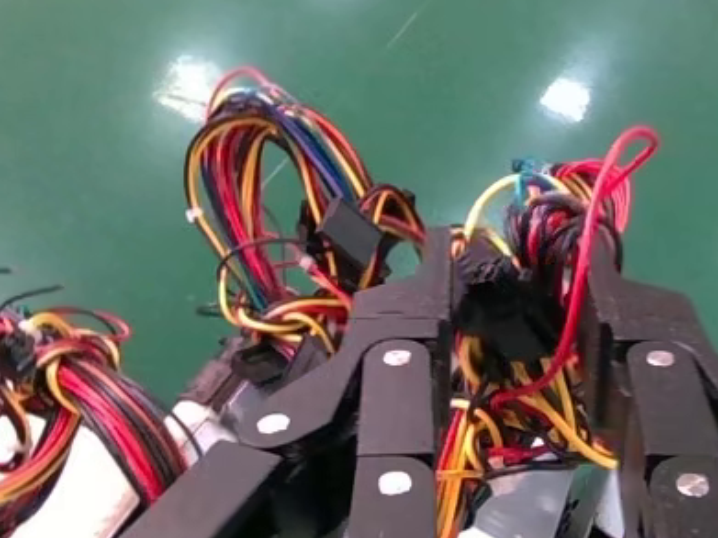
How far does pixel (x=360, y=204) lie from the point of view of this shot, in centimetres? I'd estimate 29.0 centimetres.
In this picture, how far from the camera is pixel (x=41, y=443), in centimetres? Roughly 28.5 centimetres.
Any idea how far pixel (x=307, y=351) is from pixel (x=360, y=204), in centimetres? Best guess: 5.5 centimetres.
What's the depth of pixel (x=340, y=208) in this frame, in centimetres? Somewhere near 28.3 centimetres.
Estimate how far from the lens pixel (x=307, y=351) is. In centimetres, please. Somewhere near 28.5 centimetres.
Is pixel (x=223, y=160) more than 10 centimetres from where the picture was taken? Yep.
